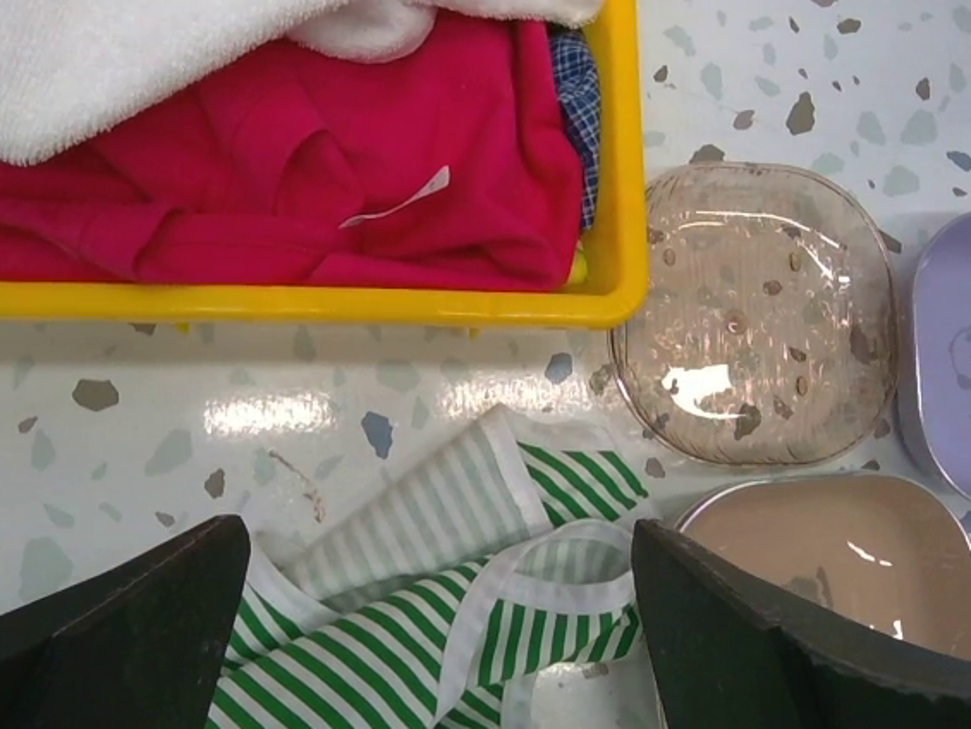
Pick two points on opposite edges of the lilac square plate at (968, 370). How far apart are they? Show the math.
Actual size ≈ 12.9 cm
Edges: (956, 219), (956, 489)
Size in pixels = 489 − 219 = 270 px
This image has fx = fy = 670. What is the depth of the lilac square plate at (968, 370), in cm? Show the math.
Distance = focal length × actual size ÷ size in pixels = 670 × 12.9 ÷ 270 = 32.0 cm
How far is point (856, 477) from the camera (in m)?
0.280
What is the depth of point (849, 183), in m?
0.344
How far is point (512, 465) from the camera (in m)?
0.290
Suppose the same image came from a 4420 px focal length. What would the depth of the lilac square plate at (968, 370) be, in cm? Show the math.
Distance = focal length × actual size ÷ size in pixels = 4420 × 12.9 ÷ 270 = 211.2 cm
